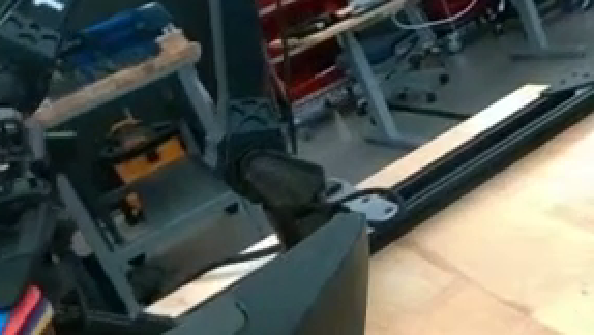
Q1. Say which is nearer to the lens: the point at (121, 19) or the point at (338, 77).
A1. The point at (121, 19)

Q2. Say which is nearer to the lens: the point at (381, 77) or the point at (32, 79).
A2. The point at (32, 79)

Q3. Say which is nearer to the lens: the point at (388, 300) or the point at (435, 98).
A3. The point at (388, 300)

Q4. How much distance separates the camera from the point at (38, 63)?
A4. Around 1.7 ft

